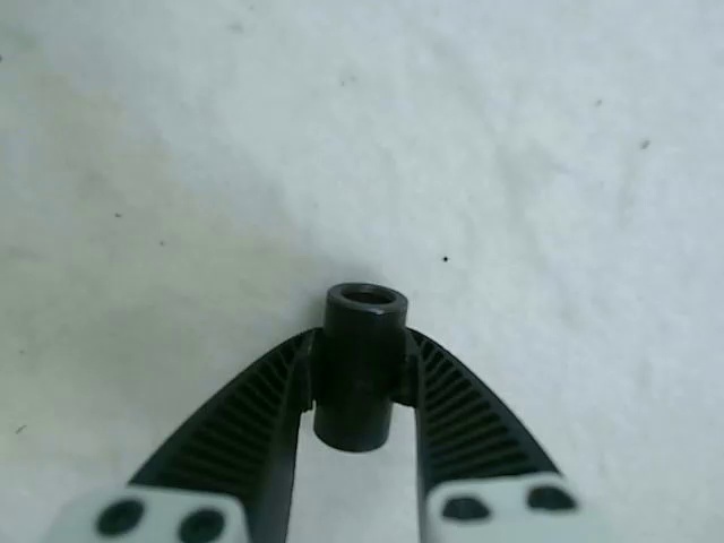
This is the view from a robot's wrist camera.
> If you measured the black sleeve located at <360, 396> with a tape, what would you get along its longest side? Roughly is fine.
0.04 m
> To pick up the black sleeve located at <360, 396>, how wide is it across? Roughly is fine.
0.02 m
